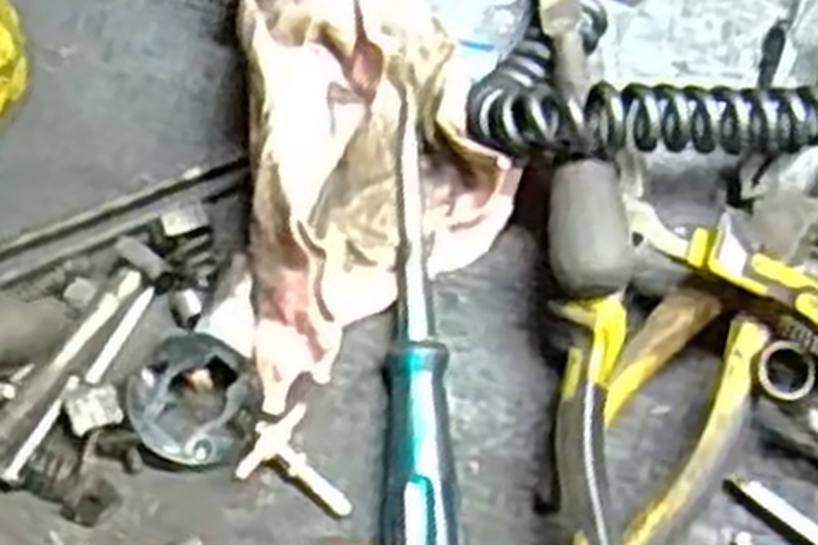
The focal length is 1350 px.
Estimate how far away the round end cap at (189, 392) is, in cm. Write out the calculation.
Edges: (188, 331), (188, 470)
Actual span ≈ 4.9 cm
Span in pixels = 470 − 331 = 139 px
Distance from the camera = focal length × actual span ÷ span in pixels = 1350 × 4.9 ÷ 139 = 47.6 cm
